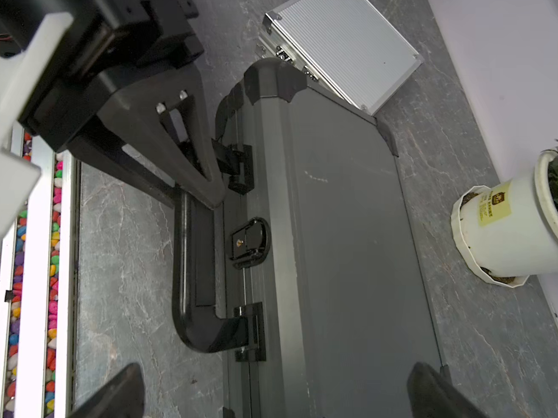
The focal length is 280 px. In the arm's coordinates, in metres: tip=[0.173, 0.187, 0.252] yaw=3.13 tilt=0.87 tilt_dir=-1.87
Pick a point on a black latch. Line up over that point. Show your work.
Black latch: pixel (251, 244)
Where the gripper would land: (204, 348)
Error right in the picture ≈ 0.012 m
Error up in the picture ≈ 0.071 m
Picture right, in the arm's axes = (cos(yaw), sin(yaw)) = (cos(3.13), sin(3.13)) = (-1.000, 0.012)
Picture up, in the arm's axes = (-sin(yaw), cos(yaw)) = (-0.012, -1.000)
Move = error right × picture right + error up × picture up = 0.012 × (-1.000, 0.012) + 0.071 × (-0.012, -1.000) = (-0.013, -0.071) m
Goal = tip + move = (0.173, 0.187) + (-0.013, -0.071) = (0.160, 0.116) m
Distance to move = √((-0.013)² + (-0.071)²) = 0.072 m
Lined up before moving (within 0.02 m)? 0.072 ≥ 0.02, so no
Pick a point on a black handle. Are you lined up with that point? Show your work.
Black handle: pixel (211, 334)
Where the gripper would land: (204, 348)
Error right in the picture ≈ -0.012 m (measured in the arm's xy plane; from this camera angle, the point appears right of the landing spot)
Error up in the picture ≈ 0.014 m
Picture right, in the arm's axes = (cos(yaw), sin(yaw)) = (cos(3.13), sin(3.13)) = (-1.000, 0.012)
Picture up, in the arm's axes = (-sin(yaw), cos(yaw)) = (-0.012, -1.000)
Move = error right × picture right + error up × picture up = -0.012 × (-1.000, 0.012) + 0.014 × (-0.012, -1.000) = (0.012, -0.014) m
Goal = tip + move = (0.173, 0.187) + (0.012, -0.014) = (0.185, 0.173) m
Distance to move = √(0.012² + (-0.014)²) = 0.018 m
Lined up (within 0.02 m)? 0.018 < 0.02, so yes
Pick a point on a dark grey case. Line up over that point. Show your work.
Dark grey case: pixel (330, 297)
Where the gripper would land: (204, 348)
Error right in the picture ≈ 0.075 m
Error up in the picture ≈ 0.039 m
Picture right, in the arm's axes = (cos(yaw), sin(yaw)) = (cos(3.13), sin(3.13)) = (-1.000, 0.012)
Picture up, in the arm's axes = (-sin(yaw), cos(yaw)) = (-0.012, -1.000)
Move = error right × picture right + error up × picture up = 0.075 × (-1.000, 0.012) + 0.039 × (-0.012, -1.000) = (-0.075, -0.038) m
Goal = tip + move = (0.173, 0.187) + (-0.075, -0.038) = (0.098, 0.149) m
Distance to move = √((-0.075)² + (-0.038)²) = 0.084 m
Lined up before moving (within 0.02 m)? 0.084 ≥ 0.02, so no
